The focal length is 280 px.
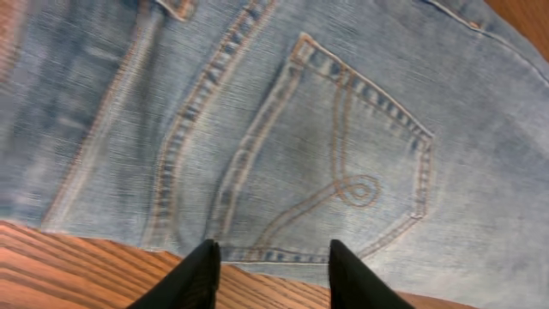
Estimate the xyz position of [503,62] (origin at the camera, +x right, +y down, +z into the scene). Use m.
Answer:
(0.185, -0.076, 0.224)

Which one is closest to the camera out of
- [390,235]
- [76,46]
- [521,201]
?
[76,46]

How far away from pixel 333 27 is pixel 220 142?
103 mm

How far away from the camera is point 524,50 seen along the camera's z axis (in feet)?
0.740

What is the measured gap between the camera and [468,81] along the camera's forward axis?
222mm

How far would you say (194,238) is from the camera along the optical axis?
0.194 meters

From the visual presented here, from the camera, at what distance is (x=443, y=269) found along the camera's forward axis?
0.925 feet

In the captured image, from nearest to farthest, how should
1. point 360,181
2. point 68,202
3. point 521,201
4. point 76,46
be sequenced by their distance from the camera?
point 76,46 → point 68,202 → point 360,181 → point 521,201

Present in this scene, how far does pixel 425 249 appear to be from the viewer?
0.265 metres

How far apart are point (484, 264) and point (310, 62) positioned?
0.972ft

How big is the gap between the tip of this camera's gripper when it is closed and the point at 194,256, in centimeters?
2.8

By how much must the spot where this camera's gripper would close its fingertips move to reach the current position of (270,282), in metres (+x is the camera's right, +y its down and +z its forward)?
(-0.003, 0.073, 0.138)

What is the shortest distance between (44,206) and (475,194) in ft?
1.133

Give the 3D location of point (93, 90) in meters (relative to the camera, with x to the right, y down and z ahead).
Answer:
(-0.100, -0.035, 0.150)

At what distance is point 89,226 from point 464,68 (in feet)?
0.955

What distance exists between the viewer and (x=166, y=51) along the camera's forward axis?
15.6 centimetres

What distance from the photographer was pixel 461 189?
0.259 metres

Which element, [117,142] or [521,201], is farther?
[521,201]

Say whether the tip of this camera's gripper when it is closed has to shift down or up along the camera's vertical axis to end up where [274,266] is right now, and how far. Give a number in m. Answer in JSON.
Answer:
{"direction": "down", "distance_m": 0.056}

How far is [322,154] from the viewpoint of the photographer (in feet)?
0.676

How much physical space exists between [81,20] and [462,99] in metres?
0.267

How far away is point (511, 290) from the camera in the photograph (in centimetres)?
32.5

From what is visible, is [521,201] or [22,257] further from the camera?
[521,201]

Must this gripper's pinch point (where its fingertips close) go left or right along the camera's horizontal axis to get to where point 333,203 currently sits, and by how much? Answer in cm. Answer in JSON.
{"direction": "right", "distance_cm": 4.7}

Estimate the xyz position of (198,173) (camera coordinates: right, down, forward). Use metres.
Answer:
(-0.050, 0.012, 0.182)

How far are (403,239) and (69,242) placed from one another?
0.262 meters
